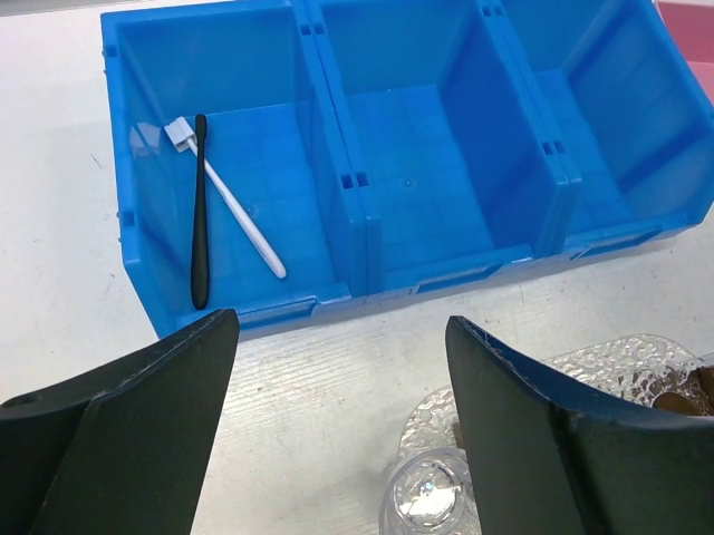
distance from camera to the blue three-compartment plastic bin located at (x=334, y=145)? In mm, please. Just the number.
300
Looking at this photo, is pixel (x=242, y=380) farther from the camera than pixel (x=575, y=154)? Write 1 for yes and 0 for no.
0
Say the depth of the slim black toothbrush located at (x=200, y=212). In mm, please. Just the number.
385
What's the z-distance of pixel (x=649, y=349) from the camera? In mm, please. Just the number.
394
